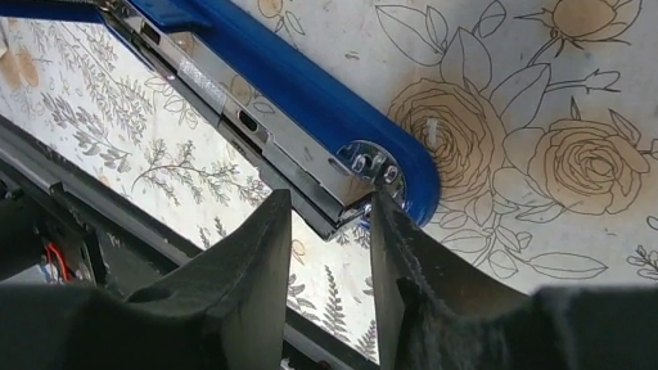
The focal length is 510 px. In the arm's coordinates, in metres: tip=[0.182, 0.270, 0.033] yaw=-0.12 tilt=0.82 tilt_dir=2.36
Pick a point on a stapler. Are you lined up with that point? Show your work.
Stapler: pixel (324, 147)
Going straight down, the gripper lands at: (331, 203)
Gap right in the picture ≈ -0.008 m
Gap up in the picture ≈ 0.014 m
Picture right, in the arm's axes = (cos(yaw), sin(yaw)) = (cos(-0.12), sin(-0.12)) = (0.993, -0.120)
Picture up, in the arm's axes = (-sin(yaw), cos(yaw)) = (0.120, 0.993)
Move = gap right · picture right + gap up · picture up = -0.008 · (0.993, -0.120) + 0.014 · (0.120, 0.993) = (-0.006, 0.015) m
Goal = tip + move = (0.182, 0.270) + (-0.006, 0.015) = (0.176, 0.285) m
Length of the move = √((-0.006)² + 0.015²) = 0.016 m
Lined up (within 0.02 m)? 0.016 < 0.02, so yes
